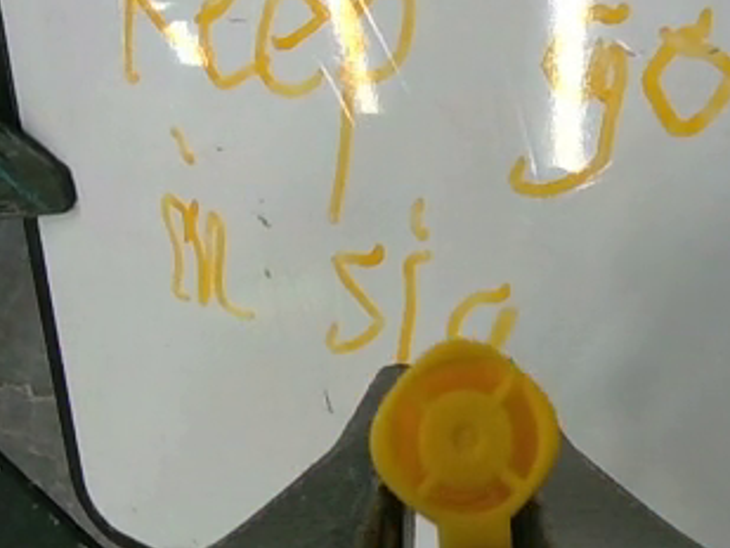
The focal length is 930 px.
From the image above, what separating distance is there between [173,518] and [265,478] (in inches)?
1.88

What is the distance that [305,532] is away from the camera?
0.086 metres

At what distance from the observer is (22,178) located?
26.0cm

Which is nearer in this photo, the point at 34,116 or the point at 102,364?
the point at 34,116

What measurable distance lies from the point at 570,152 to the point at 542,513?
0.098 meters

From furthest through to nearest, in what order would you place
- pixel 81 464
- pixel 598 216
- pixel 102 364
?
pixel 81 464 → pixel 102 364 → pixel 598 216

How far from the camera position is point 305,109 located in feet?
0.673

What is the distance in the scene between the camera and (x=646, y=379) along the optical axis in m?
0.178

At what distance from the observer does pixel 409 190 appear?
0.644 ft

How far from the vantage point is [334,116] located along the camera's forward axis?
201 mm

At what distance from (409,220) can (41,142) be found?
11.9 centimetres

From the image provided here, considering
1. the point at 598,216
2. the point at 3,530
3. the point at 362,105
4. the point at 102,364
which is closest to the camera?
the point at 598,216

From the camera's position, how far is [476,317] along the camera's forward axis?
0.197 m

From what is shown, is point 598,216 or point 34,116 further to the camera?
point 34,116

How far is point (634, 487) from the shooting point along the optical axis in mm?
186

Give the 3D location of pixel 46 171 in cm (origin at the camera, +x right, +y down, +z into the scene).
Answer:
(-8.5, -2.8, 25.9)

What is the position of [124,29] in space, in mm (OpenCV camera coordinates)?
(-57, -59, 229)

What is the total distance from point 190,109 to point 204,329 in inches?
2.33

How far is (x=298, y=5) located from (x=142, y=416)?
13.8 centimetres

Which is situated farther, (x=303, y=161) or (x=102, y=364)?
(x=102, y=364)

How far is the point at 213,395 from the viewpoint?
257 millimetres

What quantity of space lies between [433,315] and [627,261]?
48 mm

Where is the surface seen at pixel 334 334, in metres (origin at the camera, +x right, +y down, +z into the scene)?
(-0.007, 0.014, 0.223)
